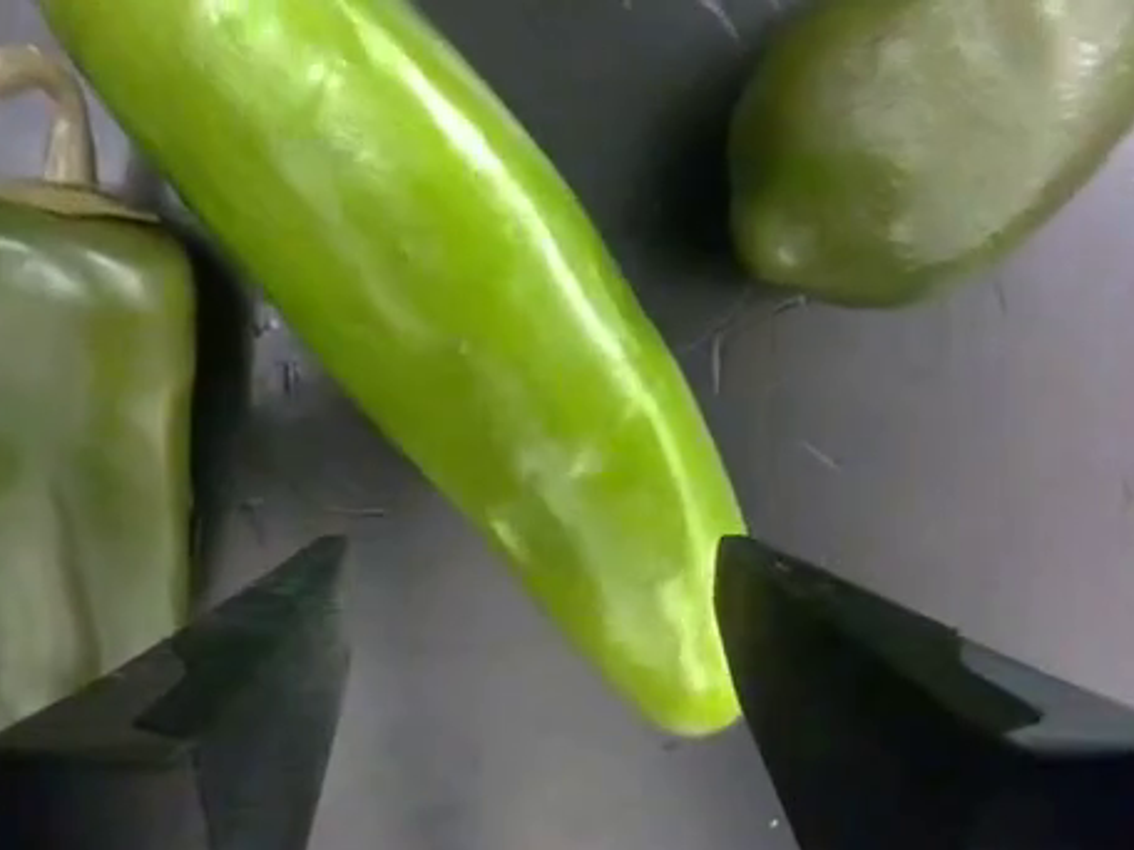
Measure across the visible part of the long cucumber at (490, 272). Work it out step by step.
Actual span: about 4.5 cm
Opposite edges: (349, 393), (575, 201)
Span in the image = sqrt((575 - 349)^2 + (393 - 201)^2) = 297 px
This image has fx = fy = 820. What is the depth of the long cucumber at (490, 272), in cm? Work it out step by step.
Depth = focal length * actual span / span in the image = 820 * 4.5 / 297 = 12.4 cm
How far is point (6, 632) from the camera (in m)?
0.13
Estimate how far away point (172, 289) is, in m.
0.12
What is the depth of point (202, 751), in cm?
5.9
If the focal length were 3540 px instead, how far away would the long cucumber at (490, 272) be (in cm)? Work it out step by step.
Depth = focal length * actual span / span in the image = 3540 * 4.5 / 297 = 53.6 cm
